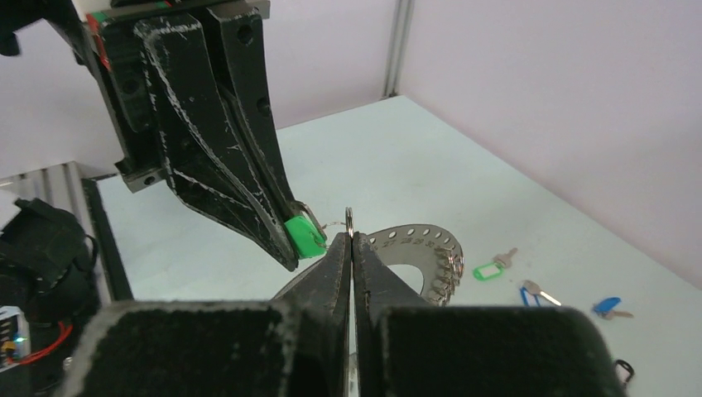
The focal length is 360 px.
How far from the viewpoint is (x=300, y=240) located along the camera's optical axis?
0.179 m

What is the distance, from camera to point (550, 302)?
50.5cm

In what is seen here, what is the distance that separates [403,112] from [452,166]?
0.723 feet

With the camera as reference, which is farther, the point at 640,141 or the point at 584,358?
the point at 640,141

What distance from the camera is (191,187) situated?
0.193 metres

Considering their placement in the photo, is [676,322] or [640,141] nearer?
[676,322]

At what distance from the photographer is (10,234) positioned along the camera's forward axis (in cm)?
32.8

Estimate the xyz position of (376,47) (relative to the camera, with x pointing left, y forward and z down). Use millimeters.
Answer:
(-55, 869, -373)

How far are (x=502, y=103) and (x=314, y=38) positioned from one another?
0.416 meters

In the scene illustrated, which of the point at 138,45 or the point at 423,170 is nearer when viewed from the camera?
the point at 138,45

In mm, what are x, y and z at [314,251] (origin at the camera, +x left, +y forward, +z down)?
(20, 181, 26)

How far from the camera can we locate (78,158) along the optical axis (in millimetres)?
634

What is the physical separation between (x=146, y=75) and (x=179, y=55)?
18 millimetres

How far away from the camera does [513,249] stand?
57.3 cm

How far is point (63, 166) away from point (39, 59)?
18.3 centimetres

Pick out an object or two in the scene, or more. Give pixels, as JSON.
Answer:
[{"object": "small split ring", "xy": [350, 218]}]

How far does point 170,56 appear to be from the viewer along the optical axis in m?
0.131

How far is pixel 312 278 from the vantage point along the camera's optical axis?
3.70 inches
